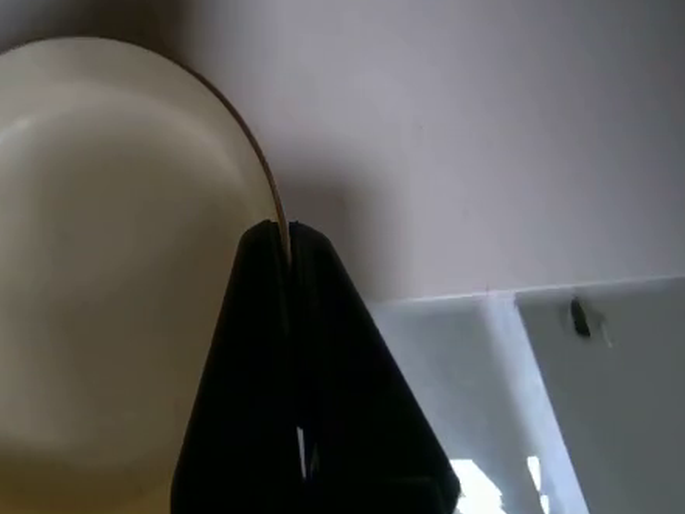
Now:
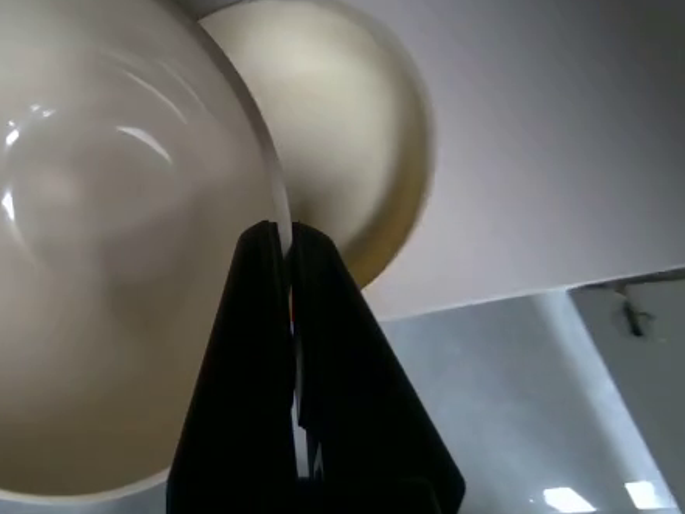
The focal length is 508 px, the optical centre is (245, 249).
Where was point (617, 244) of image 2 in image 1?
[630, 246]
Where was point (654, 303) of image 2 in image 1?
[606, 304]
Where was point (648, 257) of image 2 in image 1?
[667, 266]
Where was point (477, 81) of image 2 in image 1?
[476, 8]
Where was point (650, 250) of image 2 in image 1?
[669, 258]
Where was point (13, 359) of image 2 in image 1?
out of view
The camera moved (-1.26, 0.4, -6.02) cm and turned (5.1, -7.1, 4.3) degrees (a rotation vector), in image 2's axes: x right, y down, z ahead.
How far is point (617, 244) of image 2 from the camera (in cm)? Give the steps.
Same point in image 1: (630, 246)
Lens distortion: small
Without the rotation = (630, 246) rotated by (-5.1, 7.1, -4.3) degrees = (741, 259)
Parallax in x = 741 - 617 = 124 px
Pixels from centre = 741 - 245 = 496 px
Depth = (focal length * move right - pixels from centre * move ahead) / parallax = (508 * (-1.26) - 496 * (-6.02)) / 124 = (-640.08 - (-2985.92)) / 124 = 2345.84 / 124 = 18.9 cm
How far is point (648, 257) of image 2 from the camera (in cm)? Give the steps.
Same point in image 1: (667, 266)
Lens distortion: small
Without the rotation = (667, 266) rotated by (-5.1, 7.1, -4.3) degrees = (791, 278)
Parallax in x = 791 - 648 = 143 px
Pixels from centre = 791 - 245 = 546 px
Depth = (focal length * move right - pixels from centre * move ahead) / parallax = (508 * (-1.26) - 546 * (-6.02)) / 143 = (-640.08 - (-3286.92)) / 143 = 2646.84 / 143 = 18.5 cm
